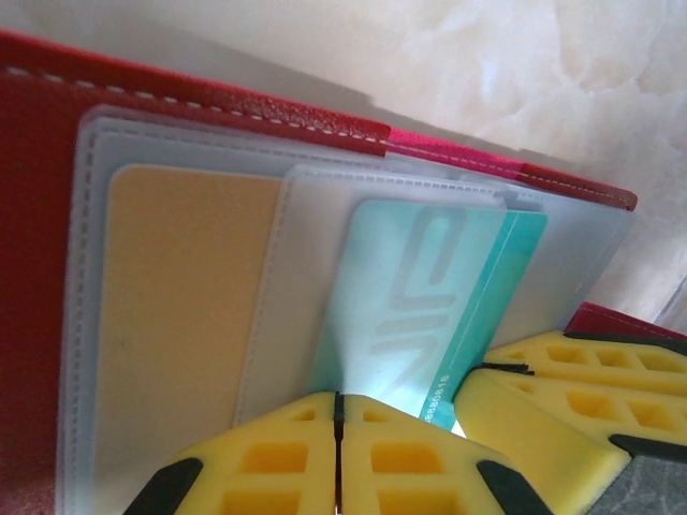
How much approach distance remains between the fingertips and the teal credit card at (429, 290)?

That'd be 1.0 cm.

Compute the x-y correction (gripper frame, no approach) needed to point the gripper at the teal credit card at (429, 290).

Move 1.9 cm right and 2.6 cm up.

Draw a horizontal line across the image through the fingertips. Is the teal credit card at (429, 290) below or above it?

The teal credit card at (429, 290) appears above the fingertips in the image.

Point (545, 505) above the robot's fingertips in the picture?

No.

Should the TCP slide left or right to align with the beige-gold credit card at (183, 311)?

Left for the beige-gold credit card at (183, 311).

